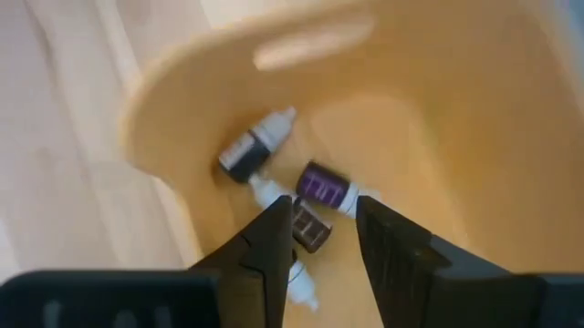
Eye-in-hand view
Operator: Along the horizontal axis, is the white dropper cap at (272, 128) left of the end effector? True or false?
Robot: true
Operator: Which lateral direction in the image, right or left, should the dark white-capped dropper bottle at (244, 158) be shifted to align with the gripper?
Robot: right
